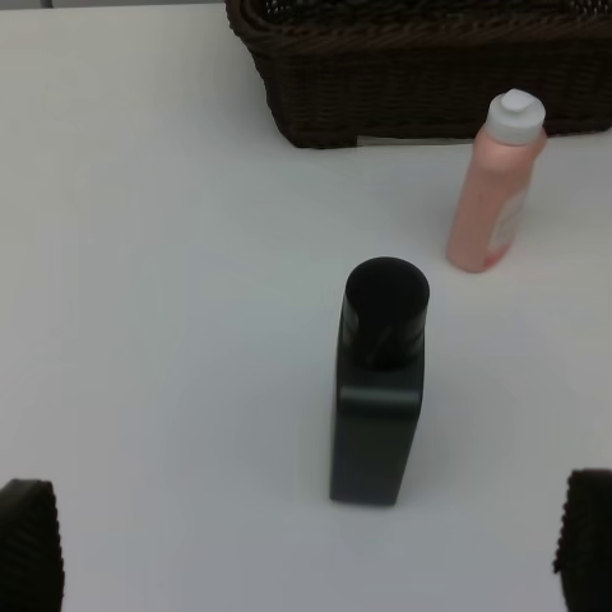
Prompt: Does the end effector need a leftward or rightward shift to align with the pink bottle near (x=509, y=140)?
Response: Right, that's it.

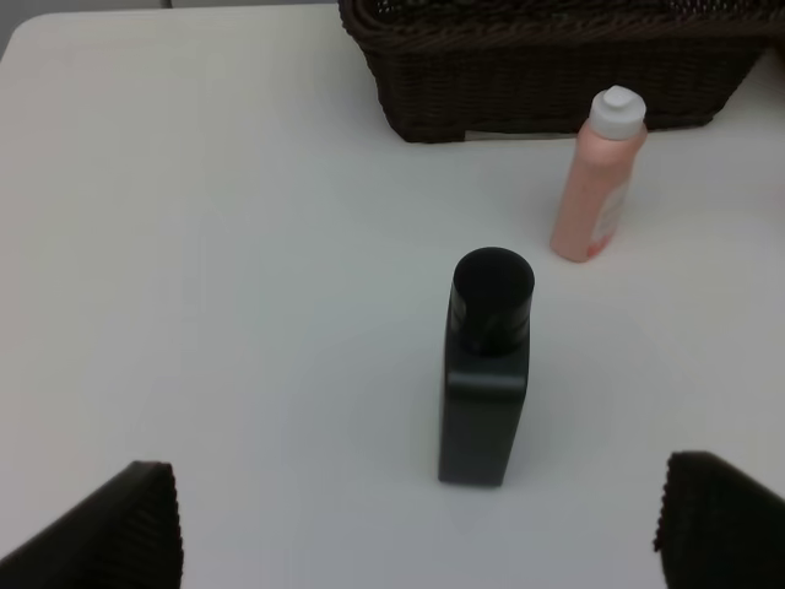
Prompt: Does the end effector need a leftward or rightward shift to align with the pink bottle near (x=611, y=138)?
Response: Right, that's it.

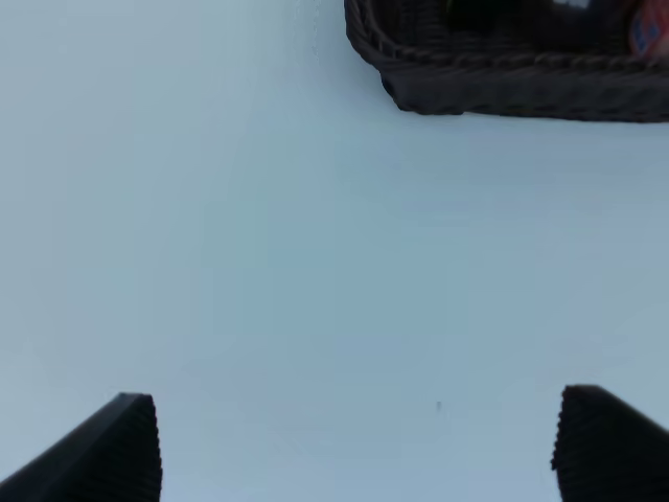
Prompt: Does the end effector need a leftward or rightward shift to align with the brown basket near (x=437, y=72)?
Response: Right, that's it.

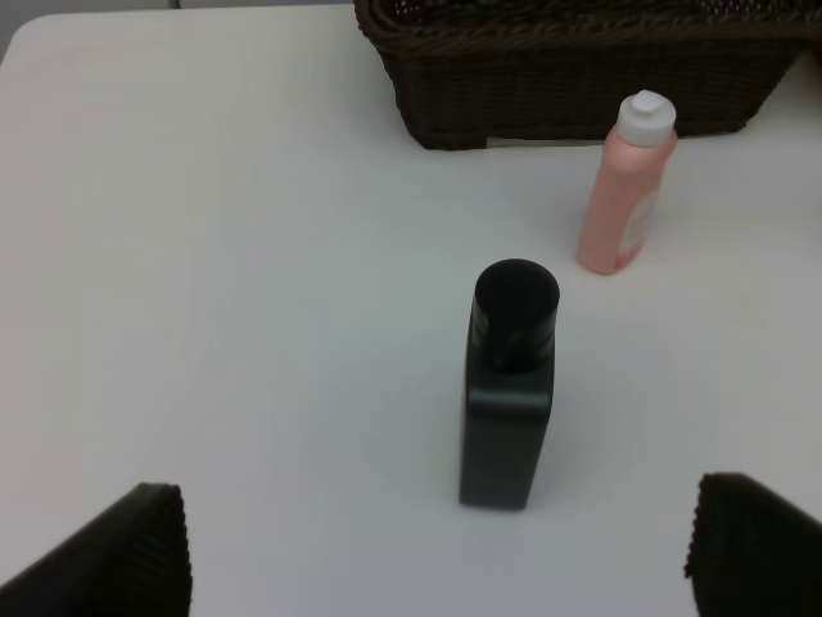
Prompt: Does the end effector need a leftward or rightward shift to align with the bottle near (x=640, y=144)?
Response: Right, that's it.

